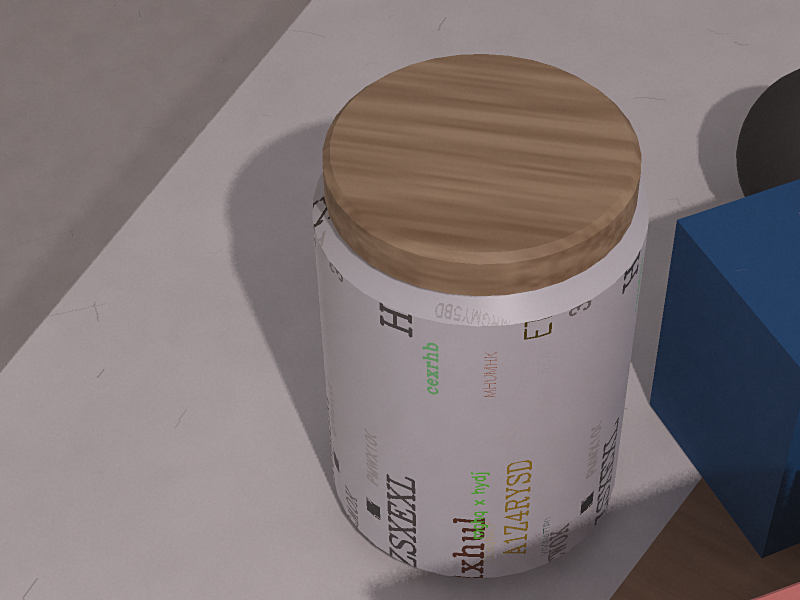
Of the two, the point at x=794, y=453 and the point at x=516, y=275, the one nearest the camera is the point at x=516, y=275.
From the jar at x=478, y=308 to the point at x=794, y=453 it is 0.114 meters.
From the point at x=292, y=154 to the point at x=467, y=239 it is 0.242 meters.
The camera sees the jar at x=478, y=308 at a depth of 0.387 meters.
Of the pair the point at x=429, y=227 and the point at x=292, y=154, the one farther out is the point at x=292, y=154.
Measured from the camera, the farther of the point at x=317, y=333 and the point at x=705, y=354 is the point at x=317, y=333.
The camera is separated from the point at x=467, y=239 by 0.380 meters.
